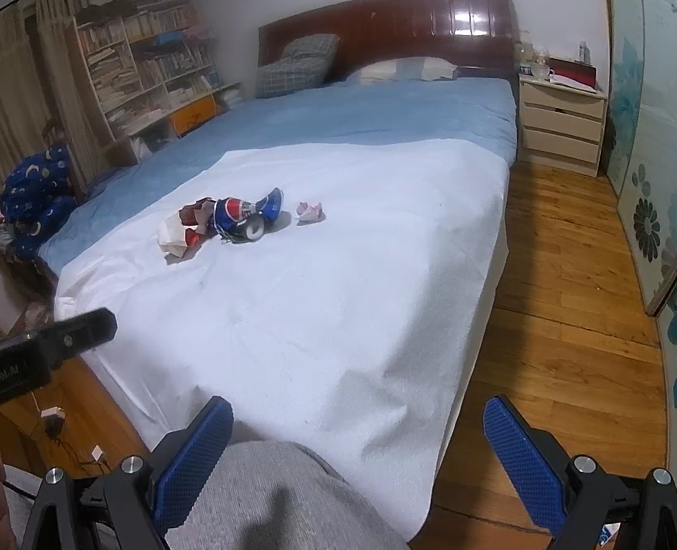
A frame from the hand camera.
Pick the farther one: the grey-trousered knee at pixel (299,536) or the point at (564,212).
the point at (564,212)

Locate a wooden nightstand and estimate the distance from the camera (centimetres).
(562,126), 125.5 cm

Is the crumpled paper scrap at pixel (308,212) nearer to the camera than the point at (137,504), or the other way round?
the point at (137,504)

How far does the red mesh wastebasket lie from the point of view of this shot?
not found

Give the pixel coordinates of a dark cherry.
not in view

